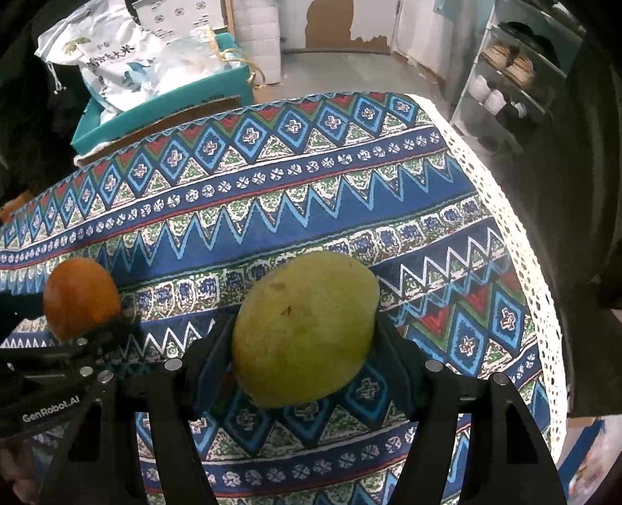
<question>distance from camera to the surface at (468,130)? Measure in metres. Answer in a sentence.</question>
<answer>In this image, the depth of the surface at (468,130) is roughly 0.796 metres.</answer>
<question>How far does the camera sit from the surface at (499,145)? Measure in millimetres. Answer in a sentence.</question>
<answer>In camera coordinates, the surface at (499,145) has a depth of 684 millimetres.</answer>
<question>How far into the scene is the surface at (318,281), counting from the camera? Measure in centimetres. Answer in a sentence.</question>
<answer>From the lens, the surface at (318,281) is about 9.2 centimetres away.</answer>
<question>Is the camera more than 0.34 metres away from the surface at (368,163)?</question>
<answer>no</answer>
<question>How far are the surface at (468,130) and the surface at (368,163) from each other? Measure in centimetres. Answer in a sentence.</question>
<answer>The distance separating the surface at (468,130) and the surface at (368,163) is roughly 97.3 centimetres.</answer>
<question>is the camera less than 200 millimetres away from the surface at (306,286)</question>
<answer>yes</answer>
